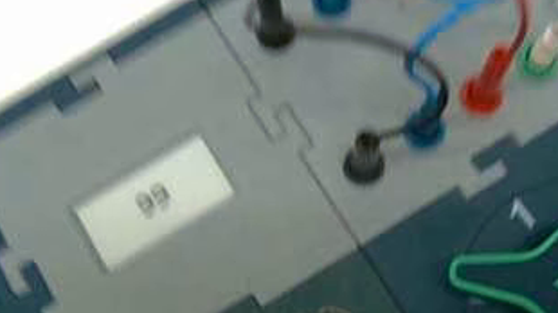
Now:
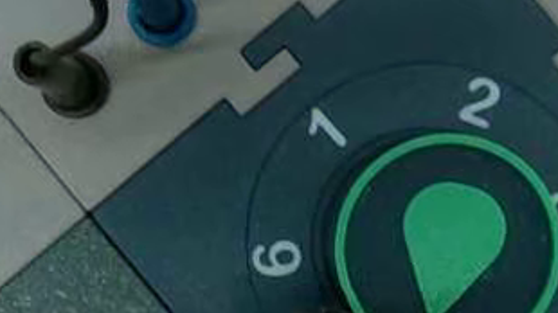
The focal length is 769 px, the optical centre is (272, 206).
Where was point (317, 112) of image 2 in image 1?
[517, 201]
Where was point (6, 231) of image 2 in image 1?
[305, 250]
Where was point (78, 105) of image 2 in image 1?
[365, 177]
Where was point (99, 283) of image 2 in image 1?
[362, 292]
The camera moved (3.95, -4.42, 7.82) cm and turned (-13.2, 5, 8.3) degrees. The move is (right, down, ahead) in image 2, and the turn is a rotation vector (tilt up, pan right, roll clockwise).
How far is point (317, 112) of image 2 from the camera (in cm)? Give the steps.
In image 1: (517, 201)
Lens distortion: small
With the camera's turn undone = (517, 201) rotated by (13.2, -5, -8.3) degrees = (435, -8)
Disparity in y = -8 − 112 = -120 px
Pixels from centre = -8 − 206 = -214 px
Depth = (focal length × move down − pixels from centre × move ahead) / disparity = (769 × (-4.42) − (-214) × 7.82) / (-120) = (-3398.98 − (-1673.48)) / (-120) = -1725.5 / (-120) = 14.4 cm
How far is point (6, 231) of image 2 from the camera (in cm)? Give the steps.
In image 1: (305, 250)
Lens distortion: small
With the camera's turn undone = (305, 250) rotated by (13.2, -5, -8.3) degrees = (231, 72)
Disparity in x = 231 − 6 = 225 px
Pixels from centre = 231 − 272 = -41 px
Depth = (focal length × move right − pixels from centre × move ahead) / disparity = (769 × 3.95 − (-41) × 7.82) / 225 = (3037.55 − (-320.62)) / 225 = 3358.17 / 225 = 14.9 cm
